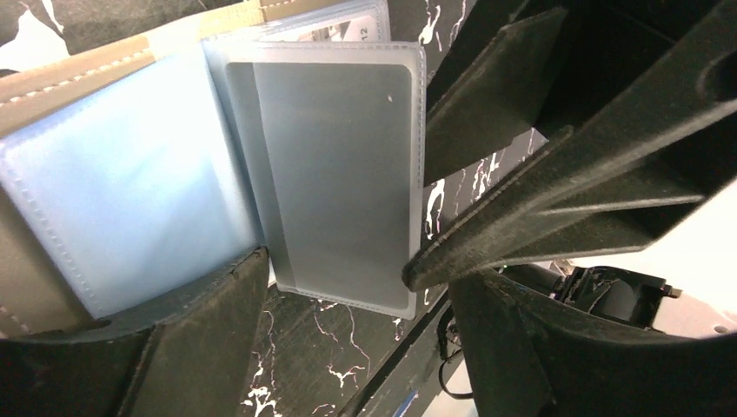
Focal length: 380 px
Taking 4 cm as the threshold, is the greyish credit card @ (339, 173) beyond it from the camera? Yes.
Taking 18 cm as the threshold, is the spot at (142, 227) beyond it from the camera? No.
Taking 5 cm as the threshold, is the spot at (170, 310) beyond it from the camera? Yes.
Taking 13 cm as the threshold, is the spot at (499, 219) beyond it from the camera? No.
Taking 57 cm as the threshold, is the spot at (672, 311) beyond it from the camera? No.
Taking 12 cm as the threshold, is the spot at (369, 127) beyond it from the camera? No.
